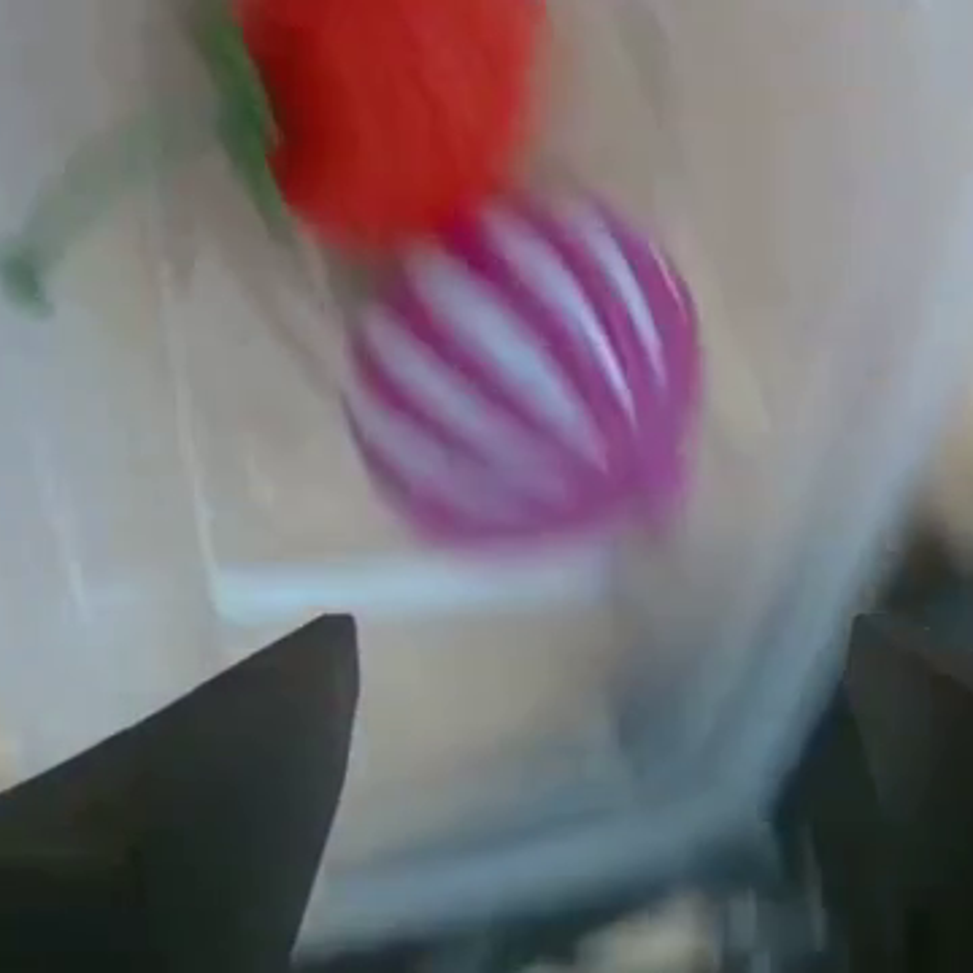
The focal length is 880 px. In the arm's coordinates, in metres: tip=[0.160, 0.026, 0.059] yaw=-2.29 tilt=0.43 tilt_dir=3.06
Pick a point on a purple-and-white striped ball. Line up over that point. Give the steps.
Purple-and-white striped ball: pixel (520, 377)
Spot straight below the gripper: (552, 492)
Gap right in the image ≈ -0.004 m
Gap up in the image ≈ 0.018 m
Image right, in the arm's axes = (cos(yaw), sin(yaw)) = (cos(-2.29), sin(-2.29)) = (-0.659, -0.752)
Image up, in the arm's axes = (-sin(yaw), cos(yaw)) = (0.752, -0.659)
Move = gap right × image right + gap up × image up = -0.004 × (-0.659, -0.752) + 0.018 × (0.752, -0.659) = (0.016, -0.009) m
Goal = tip + move = (0.160, 0.026) + (0.016, -0.009) = (0.176, 0.017) m
Length of the move = √(0.016² + (-0.009)²) = 0.018 m
Lined up already (within 0.02 m)? 0.018 < 0.02, so yes
